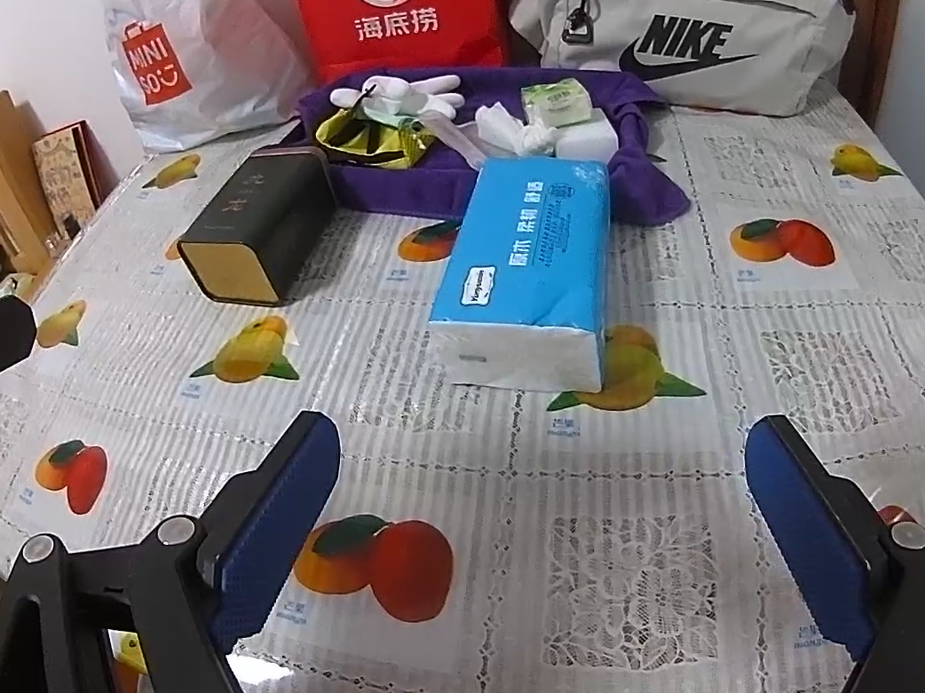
Which image half, left or right, should the arm drop a lid in so it shares a side with the dark tin box located at x=256, y=224?
left
A rope from the camera is just long enough to reach the blue tissue pack. Would it reach the small green tissue packet located at x=553, y=101 too?
no
If the white glove and the small green tissue packet located at x=553, y=101 exchange spots in this image, where does the small green tissue packet located at x=553, y=101 sit relative to the white glove, left or right?
left
In 'the white glove is ___ the camera than the blue tissue pack', which phrase, closer to or farther from, would make the sentence wrong?
closer to
